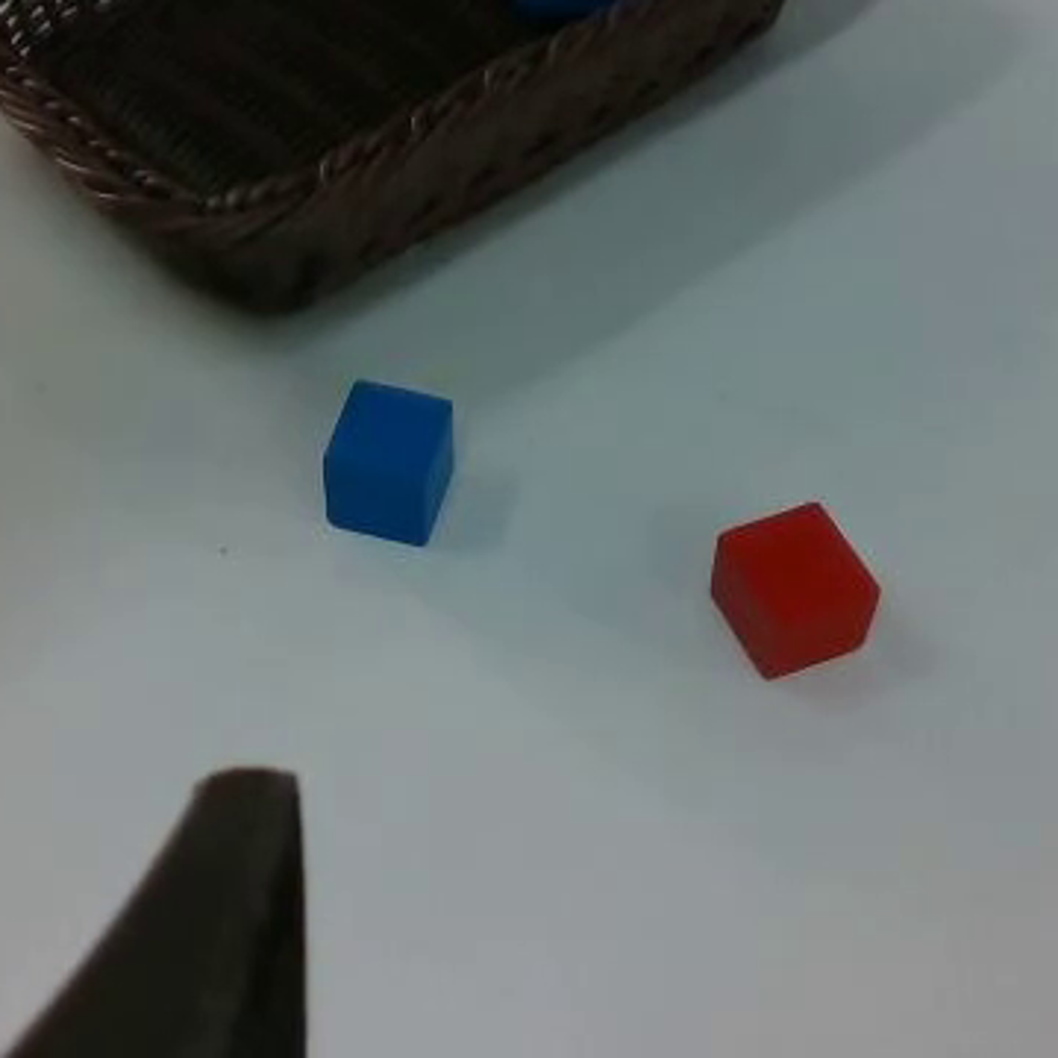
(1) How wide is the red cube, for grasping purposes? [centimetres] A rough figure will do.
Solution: 3 centimetres.
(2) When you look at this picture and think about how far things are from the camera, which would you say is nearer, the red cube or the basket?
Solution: The red cube.
